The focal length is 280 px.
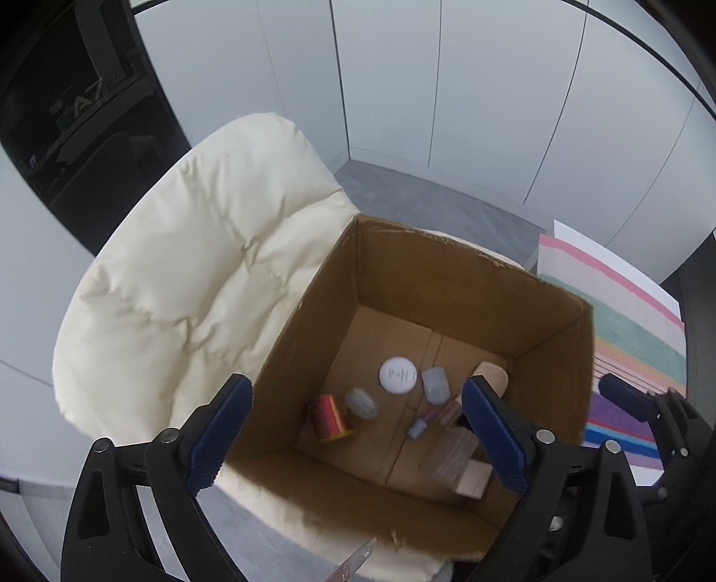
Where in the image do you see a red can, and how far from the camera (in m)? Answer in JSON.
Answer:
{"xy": [329, 417], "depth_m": 0.341}

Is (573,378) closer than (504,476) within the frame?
No

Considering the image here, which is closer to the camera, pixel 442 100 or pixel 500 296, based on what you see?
pixel 500 296

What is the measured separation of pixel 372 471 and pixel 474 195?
3.945 feet

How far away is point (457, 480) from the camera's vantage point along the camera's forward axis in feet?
0.986

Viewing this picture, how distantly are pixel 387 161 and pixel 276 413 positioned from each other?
1.283m

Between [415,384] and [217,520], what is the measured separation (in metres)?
0.863

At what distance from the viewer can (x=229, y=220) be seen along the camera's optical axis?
0.334 metres

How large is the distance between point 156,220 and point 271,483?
1.003ft

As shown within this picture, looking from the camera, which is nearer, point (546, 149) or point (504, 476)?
point (504, 476)

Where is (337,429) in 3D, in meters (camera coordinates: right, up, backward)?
(-0.025, -0.165, -0.333)

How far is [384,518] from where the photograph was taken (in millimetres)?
199

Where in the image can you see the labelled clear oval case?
(361, 403)

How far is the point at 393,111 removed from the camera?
37.91 inches

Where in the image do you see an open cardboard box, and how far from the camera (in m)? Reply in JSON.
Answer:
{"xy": [448, 277], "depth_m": 0.309}

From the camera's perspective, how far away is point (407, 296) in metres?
0.384

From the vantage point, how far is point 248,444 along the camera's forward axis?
0.214 meters

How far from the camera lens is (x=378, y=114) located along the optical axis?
3.308 feet

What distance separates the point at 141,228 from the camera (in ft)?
0.789

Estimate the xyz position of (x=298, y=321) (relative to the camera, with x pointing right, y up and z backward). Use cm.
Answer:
(-5.3, -1.7, -24.9)
